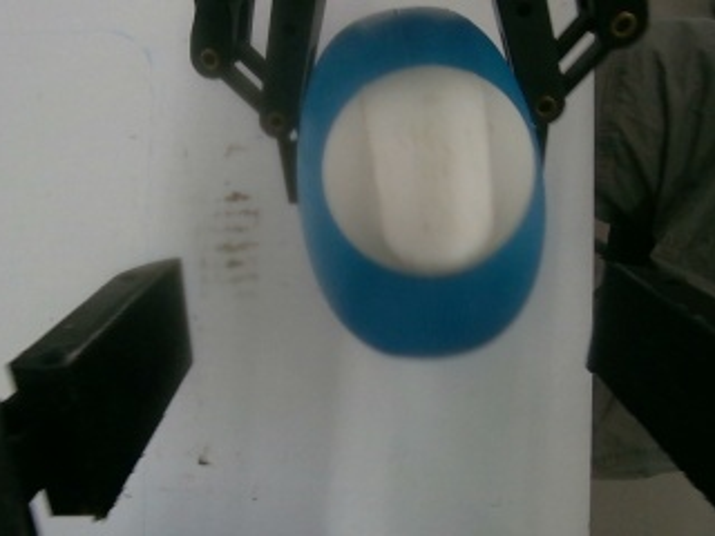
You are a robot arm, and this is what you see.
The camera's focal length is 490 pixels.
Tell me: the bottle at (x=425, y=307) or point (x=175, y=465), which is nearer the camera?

the bottle at (x=425, y=307)

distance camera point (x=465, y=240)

2.9 in

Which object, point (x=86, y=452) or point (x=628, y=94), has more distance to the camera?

point (x=628, y=94)

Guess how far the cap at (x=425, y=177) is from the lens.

2.9 in

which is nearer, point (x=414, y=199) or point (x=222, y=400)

point (x=414, y=199)

